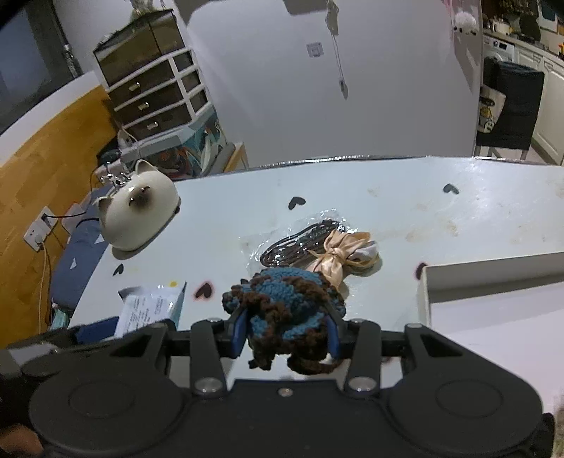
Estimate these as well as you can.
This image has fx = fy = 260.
Checking: how far is the surface at (381, 182) from my camera right now (centimeters)?
Answer: Looks like 41.1 cm.
How far would I have to move to get from the surface at (483, 213) to the surface at (134, 79) in a straight line (centimeters)?
Answer: About 110.4 cm apart.
Distance from the surface at (394, 420) to the surface at (407, 197) (centimeters)?
Answer: About 39.0 cm, straight-line.
